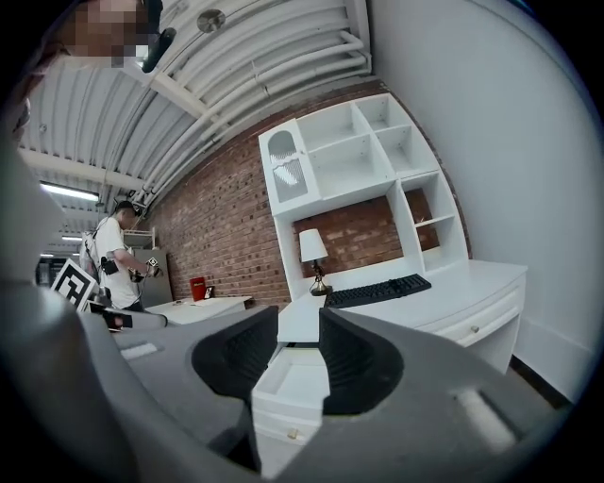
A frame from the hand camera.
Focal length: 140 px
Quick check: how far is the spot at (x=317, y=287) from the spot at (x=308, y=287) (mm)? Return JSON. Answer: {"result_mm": 166}
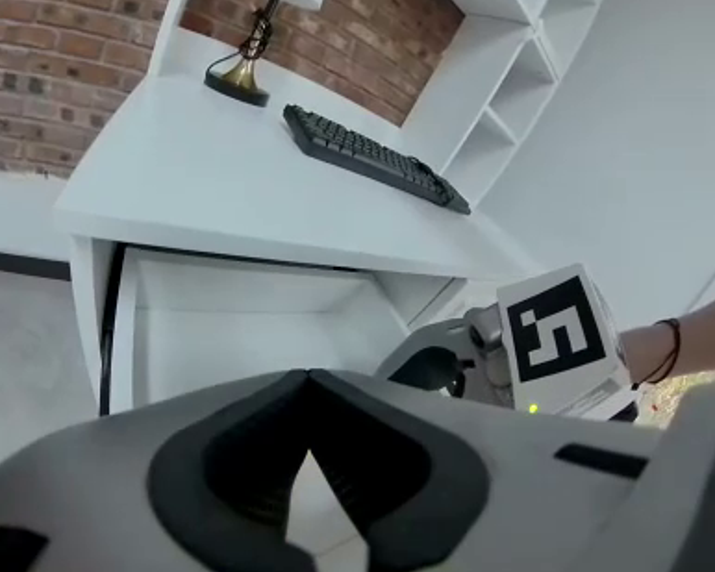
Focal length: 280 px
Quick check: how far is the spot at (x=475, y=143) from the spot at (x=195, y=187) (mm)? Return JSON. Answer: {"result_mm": 1010}
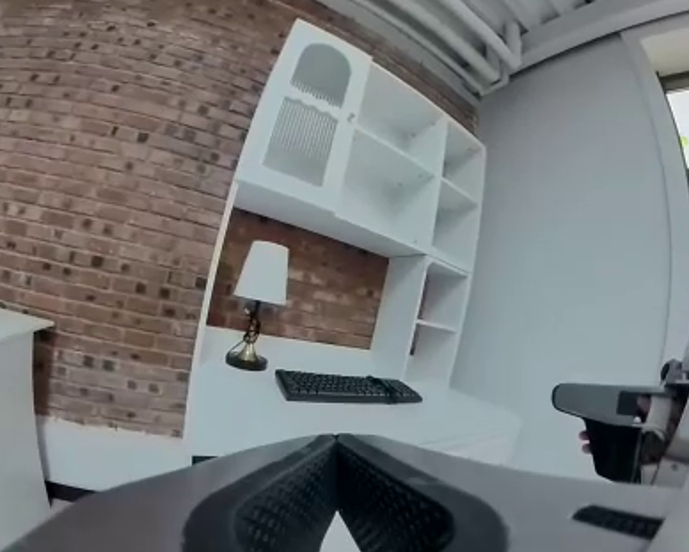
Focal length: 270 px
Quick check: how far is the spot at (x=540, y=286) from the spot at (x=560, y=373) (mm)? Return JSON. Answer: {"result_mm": 413}
